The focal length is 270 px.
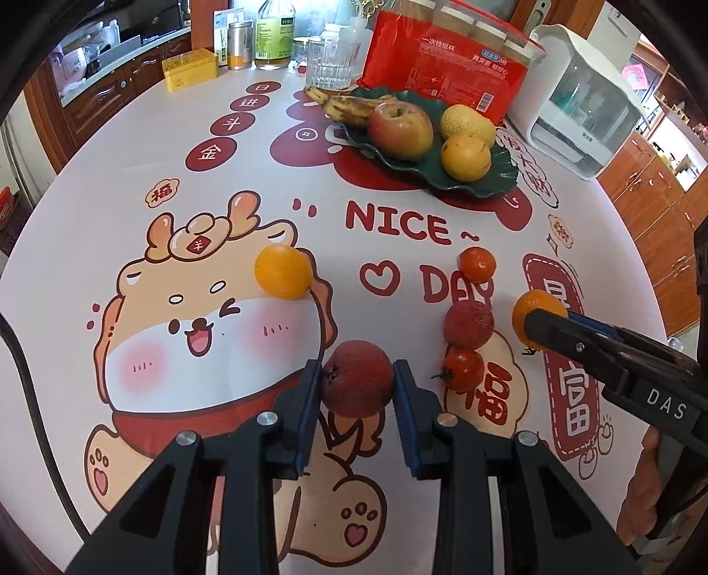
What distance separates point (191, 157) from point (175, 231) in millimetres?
105

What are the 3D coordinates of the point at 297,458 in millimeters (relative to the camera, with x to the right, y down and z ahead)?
(-15, 43, 64)

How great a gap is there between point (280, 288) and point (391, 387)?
0.09 m

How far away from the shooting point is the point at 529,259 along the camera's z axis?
23.5cm

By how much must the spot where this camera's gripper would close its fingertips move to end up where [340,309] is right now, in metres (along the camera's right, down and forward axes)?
(-0.008, -0.029, 0.044)

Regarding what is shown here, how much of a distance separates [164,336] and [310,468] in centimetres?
12.1

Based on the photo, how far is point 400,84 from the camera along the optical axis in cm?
33.2

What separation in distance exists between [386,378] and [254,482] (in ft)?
0.22

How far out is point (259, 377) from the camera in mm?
147

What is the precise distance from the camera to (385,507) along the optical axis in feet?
0.41

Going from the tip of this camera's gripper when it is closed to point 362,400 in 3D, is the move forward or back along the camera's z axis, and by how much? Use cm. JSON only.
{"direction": "back", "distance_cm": 2.9}

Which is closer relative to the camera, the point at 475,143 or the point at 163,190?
the point at 163,190

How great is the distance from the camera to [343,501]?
123 millimetres

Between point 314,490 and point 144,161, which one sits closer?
point 314,490

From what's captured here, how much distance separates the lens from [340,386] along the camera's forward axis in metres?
0.10

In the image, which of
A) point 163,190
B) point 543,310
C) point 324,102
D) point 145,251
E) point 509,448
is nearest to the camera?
point 509,448

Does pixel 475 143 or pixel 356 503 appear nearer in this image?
pixel 356 503

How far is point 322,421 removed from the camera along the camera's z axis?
0.14m

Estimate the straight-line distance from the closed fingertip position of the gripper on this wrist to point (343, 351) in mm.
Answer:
25

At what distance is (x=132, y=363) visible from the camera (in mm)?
131

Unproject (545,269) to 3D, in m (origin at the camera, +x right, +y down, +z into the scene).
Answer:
(0.205, -0.032, 0.235)

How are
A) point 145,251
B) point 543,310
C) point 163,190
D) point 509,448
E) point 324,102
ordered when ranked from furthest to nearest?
point 324,102 → point 163,190 → point 145,251 → point 543,310 → point 509,448

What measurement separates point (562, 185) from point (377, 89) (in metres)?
0.36

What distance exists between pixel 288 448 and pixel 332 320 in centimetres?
10.8

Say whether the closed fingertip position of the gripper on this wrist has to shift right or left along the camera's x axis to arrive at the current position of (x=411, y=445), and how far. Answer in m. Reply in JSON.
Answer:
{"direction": "right", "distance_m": 0.018}

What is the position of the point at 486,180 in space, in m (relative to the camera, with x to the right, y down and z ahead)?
(0.151, -0.135, 0.258)

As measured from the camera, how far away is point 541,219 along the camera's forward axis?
27.6 centimetres
